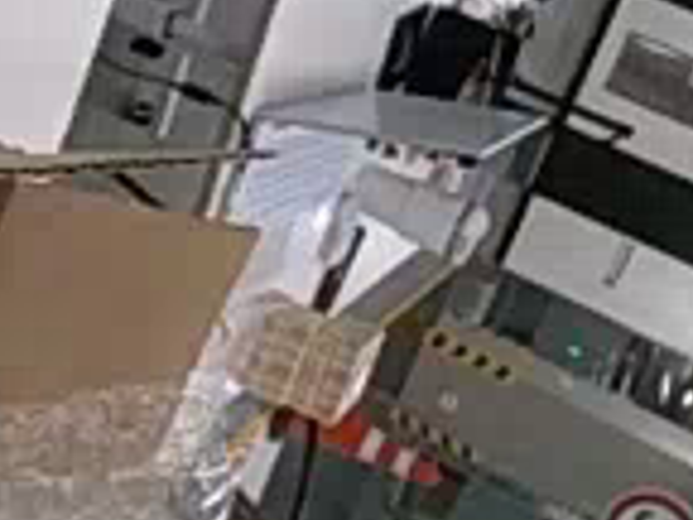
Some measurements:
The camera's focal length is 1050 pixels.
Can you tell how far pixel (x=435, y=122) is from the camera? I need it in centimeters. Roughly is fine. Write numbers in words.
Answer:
one hundred nine centimetres
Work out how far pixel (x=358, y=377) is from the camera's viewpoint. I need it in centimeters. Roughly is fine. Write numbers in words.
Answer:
one hundred thirty-two centimetres
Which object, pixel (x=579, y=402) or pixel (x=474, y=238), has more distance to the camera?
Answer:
pixel (x=579, y=402)
